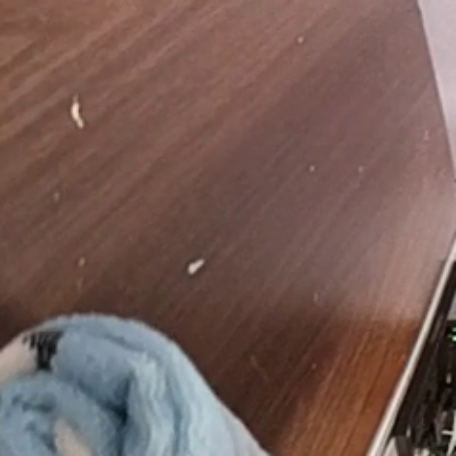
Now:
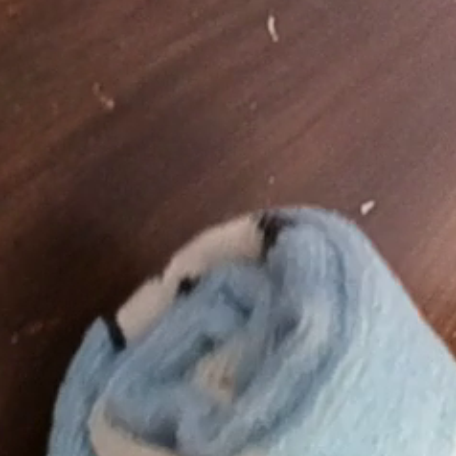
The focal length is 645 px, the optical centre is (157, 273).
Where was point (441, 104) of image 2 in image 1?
[283, 147]
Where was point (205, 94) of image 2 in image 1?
[5, 195]
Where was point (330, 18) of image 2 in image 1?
[146, 89]
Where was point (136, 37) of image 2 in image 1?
out of view
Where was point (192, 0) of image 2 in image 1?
out of view
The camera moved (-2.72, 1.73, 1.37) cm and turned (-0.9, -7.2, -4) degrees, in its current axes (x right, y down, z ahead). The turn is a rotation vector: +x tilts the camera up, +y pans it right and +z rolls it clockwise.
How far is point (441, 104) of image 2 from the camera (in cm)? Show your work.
In image 1: (283, 147)
Lens distortion: too large to triangulate
Depth by eye ~ 24.1 cm
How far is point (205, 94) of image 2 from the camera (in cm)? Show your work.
In image 1: (5, 195)
Lens distortion: small
Without the rotation = (5, 195) rotated by (0.9, 7.2, 4) degrees = (94, 179)
Parallax in x = 94 - 205 = -111 px
Pixels from centre = 94 - 157 = -63 px
Depth = (focal length * move right - pixels from centre * move ahead) / parallax = (645 * (-2.72) - (-63) * 1.37) / (-111) = (-1754.4 - (-86.31)) / (-111) = -1668.09 / (-111) = 15.0 cm
